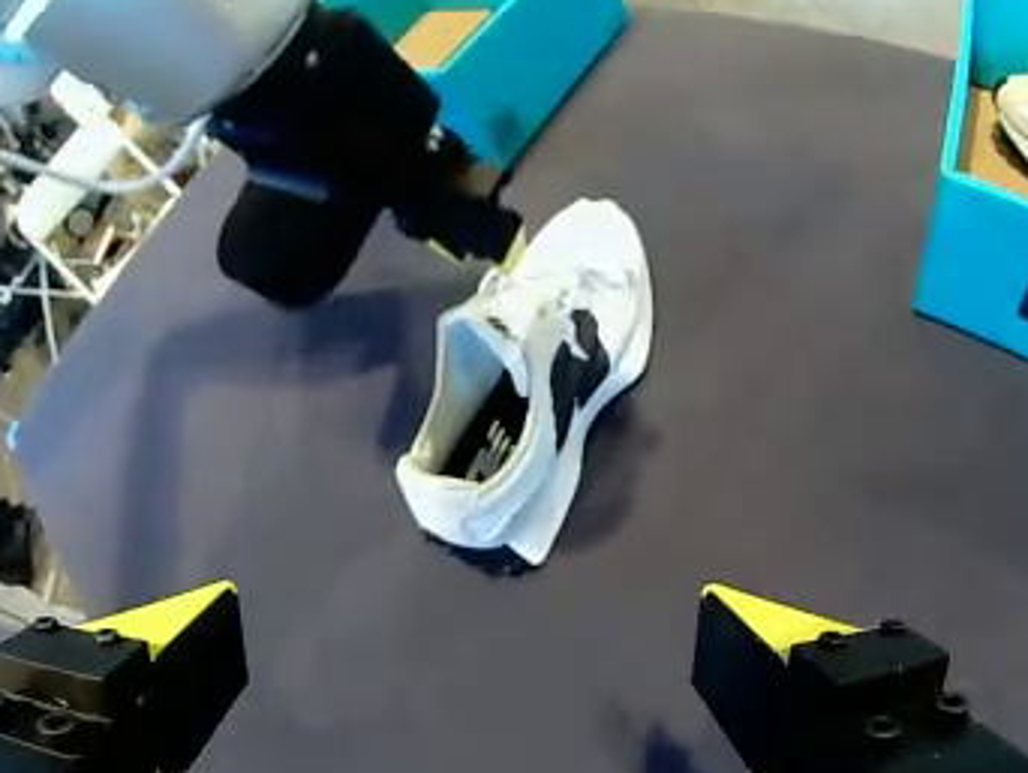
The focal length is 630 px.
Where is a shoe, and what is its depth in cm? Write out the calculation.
Pixel: (545, 341)
Opposite edges: (440, 329), (600, 413)
Span in pixels = sqrt((600 - 440)**2 + (413 - 329)**2) = 181 px
Physical span ~ 12.4 cm
Depth = focal length * physical span / span in pixels = 630 * 12.4 / 181 = 43.2 cm
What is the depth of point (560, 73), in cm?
62.4
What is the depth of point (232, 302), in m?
0.717
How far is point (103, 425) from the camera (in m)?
0.724
